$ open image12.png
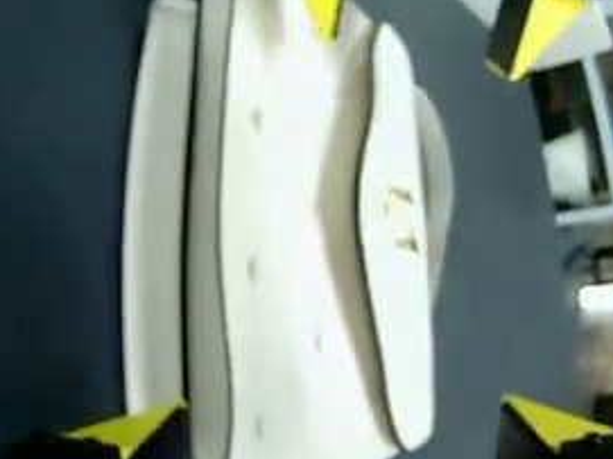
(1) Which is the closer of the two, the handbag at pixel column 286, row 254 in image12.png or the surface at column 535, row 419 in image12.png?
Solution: surface at column 535, row 419 in image12.png
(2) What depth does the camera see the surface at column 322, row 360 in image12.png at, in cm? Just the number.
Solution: 15.7
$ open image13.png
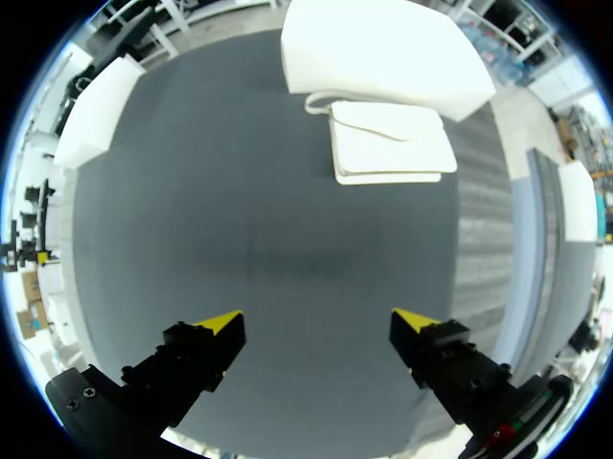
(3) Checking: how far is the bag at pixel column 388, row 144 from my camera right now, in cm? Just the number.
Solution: 25.9
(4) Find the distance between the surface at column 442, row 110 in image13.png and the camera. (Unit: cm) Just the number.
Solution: 31.1
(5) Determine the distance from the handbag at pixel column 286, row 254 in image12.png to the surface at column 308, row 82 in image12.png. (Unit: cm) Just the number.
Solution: 6.5
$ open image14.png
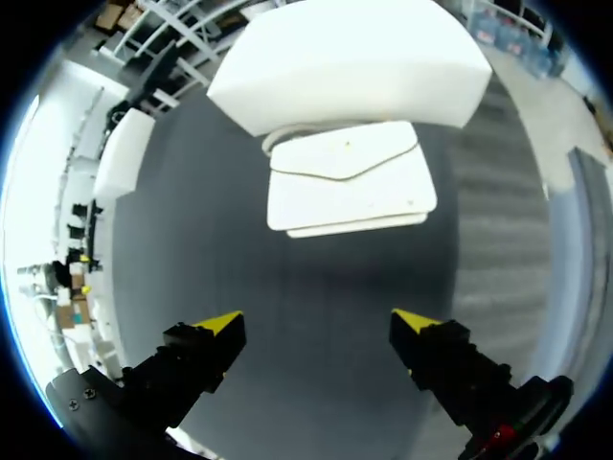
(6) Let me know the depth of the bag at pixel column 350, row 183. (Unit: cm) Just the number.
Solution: 21.9
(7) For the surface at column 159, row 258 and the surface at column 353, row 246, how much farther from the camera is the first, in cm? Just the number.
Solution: 13.5
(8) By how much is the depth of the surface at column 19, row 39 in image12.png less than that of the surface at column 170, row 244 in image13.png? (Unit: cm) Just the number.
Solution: 18.1
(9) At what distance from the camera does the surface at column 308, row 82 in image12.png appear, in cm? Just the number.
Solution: 17.2
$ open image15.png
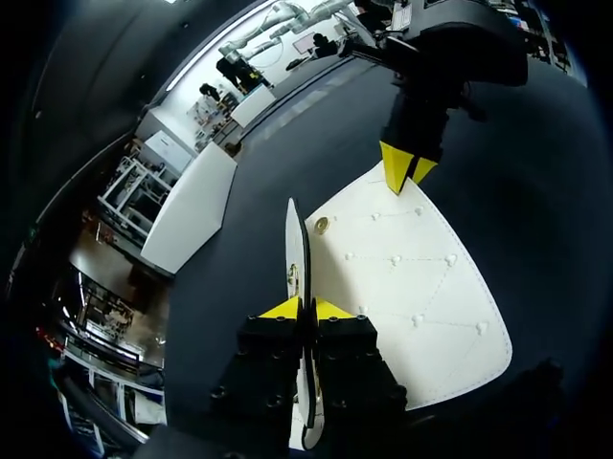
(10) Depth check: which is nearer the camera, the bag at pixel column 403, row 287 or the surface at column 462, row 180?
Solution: bag at pixel column 403, row 287
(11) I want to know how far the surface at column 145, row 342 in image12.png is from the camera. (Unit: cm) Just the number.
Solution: 15.7
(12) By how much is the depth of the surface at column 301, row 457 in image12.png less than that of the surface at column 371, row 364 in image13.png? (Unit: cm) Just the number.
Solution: 17.7
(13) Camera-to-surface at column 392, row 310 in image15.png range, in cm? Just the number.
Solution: 11.9
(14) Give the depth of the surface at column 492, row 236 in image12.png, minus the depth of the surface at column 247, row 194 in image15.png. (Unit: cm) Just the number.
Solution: -7.4
